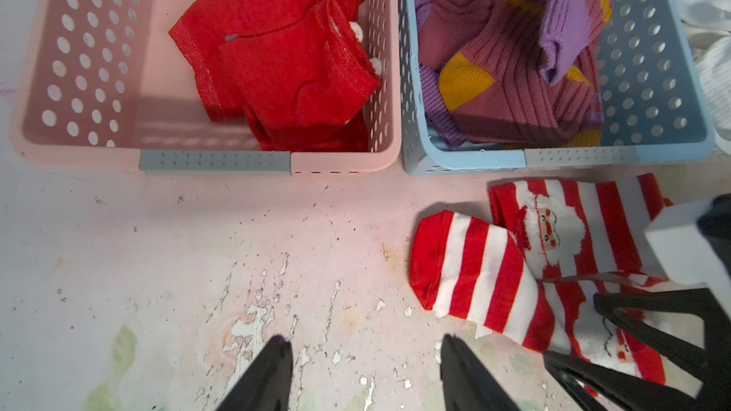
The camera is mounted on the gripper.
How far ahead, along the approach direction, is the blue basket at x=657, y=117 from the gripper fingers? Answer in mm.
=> 164 mm.
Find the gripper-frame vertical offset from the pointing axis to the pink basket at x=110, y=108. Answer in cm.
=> Up: 2.6 cm.
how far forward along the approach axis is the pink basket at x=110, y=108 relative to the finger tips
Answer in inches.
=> 6.0 in.
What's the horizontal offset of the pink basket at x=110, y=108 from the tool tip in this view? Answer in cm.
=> Left: 18.7 cm.
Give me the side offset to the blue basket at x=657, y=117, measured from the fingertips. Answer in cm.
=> Right: 22.8 cm.
